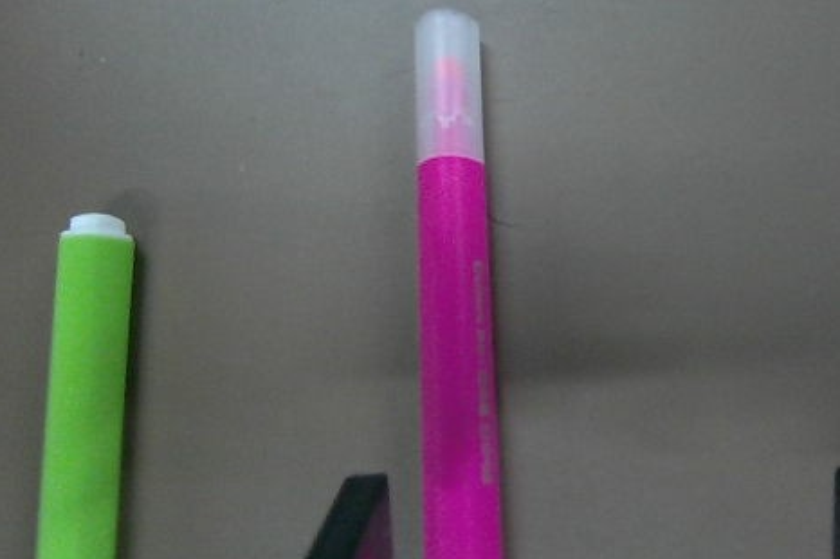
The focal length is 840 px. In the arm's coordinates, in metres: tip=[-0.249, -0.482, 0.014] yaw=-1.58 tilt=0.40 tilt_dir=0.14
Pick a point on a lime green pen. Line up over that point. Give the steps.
Lime green pen: pixel (87, 417)
Going straight down, the gripper lands at: (608, 495)
Offset right in the image ≈ -0.112 m
Offset up in the image ≈ 0.018 m
Image right, in the arm's axes = (cos(yaw), sin(yaw)) = (cos(-1.58), sin(-1.58)) = (-0.009, -1.000)
Image up, in the arm's axes = (-sin(yaw), cos(yaw)) = (1.000, -0.009)
Move = offset right · image right + offset up · image up = -0.112 · (-0.009, -1.000) + 0.018 · (1.000, -0.009) = (0.019, 0.112) m
Target = tip + move = (-0.249, -0.482) + (0.019, 0.112) = (-0.230, -0.370) m
Distance to move = √(0.019² + 0.112²) = 0.114 m
Lined up to begin with (within 0.02 m)? 0.114 ≥ 0.02, so no
